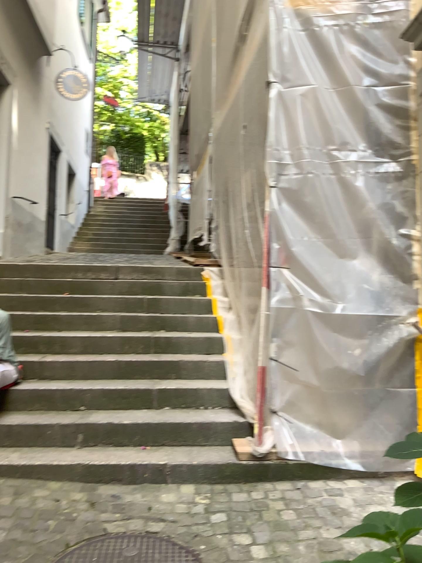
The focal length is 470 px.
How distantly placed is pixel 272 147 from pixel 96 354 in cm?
219

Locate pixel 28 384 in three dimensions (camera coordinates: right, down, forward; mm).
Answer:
(-1360, 778, 3494)

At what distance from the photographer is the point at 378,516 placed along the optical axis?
95 cm

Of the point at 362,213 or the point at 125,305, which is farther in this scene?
the point at 125,305

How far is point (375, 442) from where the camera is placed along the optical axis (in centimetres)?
288

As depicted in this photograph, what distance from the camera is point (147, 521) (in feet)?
7.75

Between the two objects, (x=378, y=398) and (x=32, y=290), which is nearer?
(x=378, y=398)

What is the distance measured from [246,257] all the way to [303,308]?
943 mm

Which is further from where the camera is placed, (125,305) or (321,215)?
(125,305)

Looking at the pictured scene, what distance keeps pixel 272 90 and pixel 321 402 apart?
2.06 m

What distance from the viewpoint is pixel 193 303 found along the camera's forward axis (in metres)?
4.88

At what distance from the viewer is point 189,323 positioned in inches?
177

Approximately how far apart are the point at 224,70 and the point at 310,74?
1.84 metres

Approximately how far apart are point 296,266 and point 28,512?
2.05 m

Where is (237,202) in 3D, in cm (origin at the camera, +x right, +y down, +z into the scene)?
(22, -67, 407)

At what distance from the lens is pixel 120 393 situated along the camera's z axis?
346 cm

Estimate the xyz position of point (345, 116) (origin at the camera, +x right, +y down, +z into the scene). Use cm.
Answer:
(87, -106, 306)

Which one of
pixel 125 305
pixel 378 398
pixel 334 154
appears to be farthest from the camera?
pixel 125 305

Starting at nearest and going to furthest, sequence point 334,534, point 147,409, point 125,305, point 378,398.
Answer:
point 334,534
point 378,398
point 147,409
point 125,305

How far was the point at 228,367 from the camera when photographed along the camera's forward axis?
3789 millimetres

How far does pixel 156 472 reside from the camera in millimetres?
2799

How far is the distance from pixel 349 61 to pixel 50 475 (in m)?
3.16

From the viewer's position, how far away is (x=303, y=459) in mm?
2875
